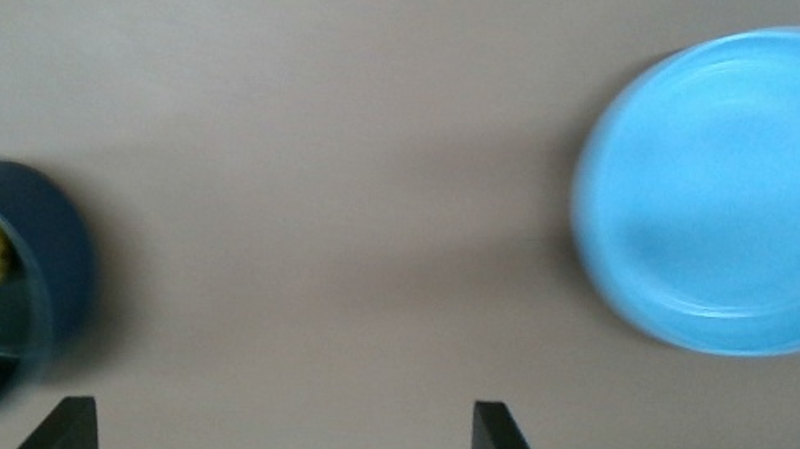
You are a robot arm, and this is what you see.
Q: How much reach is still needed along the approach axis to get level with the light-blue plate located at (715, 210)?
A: 24.0 cm
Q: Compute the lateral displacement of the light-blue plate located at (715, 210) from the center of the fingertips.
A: 25.7 cm right
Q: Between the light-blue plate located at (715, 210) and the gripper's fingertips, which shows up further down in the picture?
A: the gripper's fingertips
